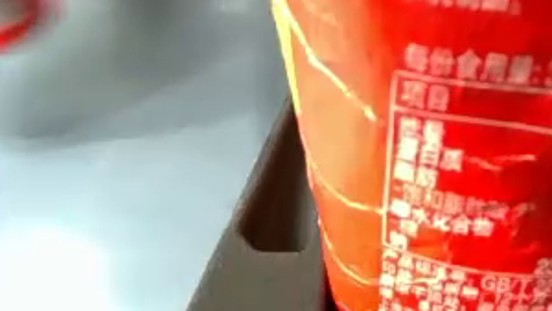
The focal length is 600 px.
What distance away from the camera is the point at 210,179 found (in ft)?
0.871

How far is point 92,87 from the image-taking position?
31.3 cm

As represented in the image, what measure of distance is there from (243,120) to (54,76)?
0.105m

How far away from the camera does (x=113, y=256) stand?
0.814ft

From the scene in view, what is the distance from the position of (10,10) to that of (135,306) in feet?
0.412

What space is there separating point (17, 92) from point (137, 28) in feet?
0.223

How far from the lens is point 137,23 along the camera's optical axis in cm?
34.4

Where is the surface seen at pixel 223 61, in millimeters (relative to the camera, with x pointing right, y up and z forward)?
(-26, 49, 316)

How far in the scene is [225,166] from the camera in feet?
0.883

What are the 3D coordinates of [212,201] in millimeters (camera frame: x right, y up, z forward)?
(-25, -18, 258)

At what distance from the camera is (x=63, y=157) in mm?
285

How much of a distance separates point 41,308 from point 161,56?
0.138 metres

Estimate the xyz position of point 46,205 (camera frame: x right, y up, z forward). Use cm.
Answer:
(-9.2, -1.9, 26.9)

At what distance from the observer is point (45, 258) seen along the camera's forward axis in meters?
0.252

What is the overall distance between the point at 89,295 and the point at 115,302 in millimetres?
11

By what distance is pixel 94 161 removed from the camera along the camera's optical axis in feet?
0.924

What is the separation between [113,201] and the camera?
266 millimetres
